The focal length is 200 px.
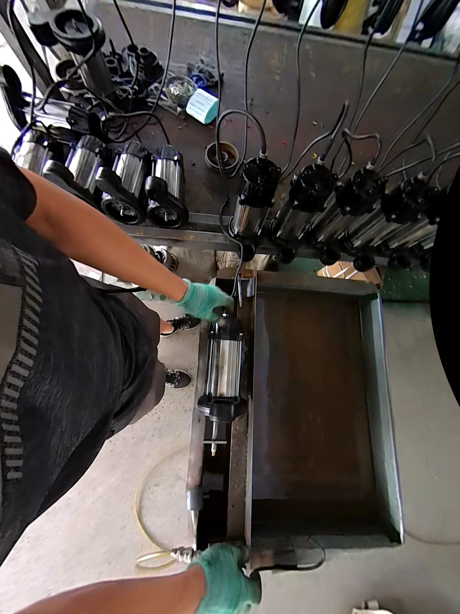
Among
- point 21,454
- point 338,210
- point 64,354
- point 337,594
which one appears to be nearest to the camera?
point 21,454

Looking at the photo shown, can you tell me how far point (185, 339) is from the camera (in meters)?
1.327

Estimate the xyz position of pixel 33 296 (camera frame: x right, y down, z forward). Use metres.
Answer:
(-0.184, -0.009, 0.188)

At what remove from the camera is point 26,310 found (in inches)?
7.10

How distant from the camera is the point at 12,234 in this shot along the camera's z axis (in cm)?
19.3

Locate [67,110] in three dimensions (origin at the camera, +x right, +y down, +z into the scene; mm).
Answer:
(-501, -605, 616)

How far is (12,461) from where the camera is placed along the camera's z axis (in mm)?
171

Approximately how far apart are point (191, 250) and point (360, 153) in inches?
38.87

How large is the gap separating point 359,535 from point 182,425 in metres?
0.923

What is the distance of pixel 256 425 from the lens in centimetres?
64.5

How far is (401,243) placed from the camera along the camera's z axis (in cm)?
64.8

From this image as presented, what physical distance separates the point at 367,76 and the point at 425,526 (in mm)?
2448

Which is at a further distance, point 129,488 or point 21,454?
point 129,488

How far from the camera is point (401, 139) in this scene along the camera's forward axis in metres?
0.671

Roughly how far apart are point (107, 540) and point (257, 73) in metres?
2.357

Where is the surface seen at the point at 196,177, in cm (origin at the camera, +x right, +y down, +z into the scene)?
(-12.1, -46.5, 71.7)

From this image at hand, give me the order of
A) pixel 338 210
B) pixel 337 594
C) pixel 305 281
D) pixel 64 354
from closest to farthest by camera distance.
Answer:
pixel 64 354 → pixel 338 210 → pixel 305 281 → pixel 337 594

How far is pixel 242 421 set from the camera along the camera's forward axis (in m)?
0.551

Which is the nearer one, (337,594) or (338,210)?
(338,210)

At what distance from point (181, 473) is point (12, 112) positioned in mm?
1681

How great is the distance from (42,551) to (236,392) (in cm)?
147.6

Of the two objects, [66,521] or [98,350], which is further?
[66,521]

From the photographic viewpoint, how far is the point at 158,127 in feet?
2.405
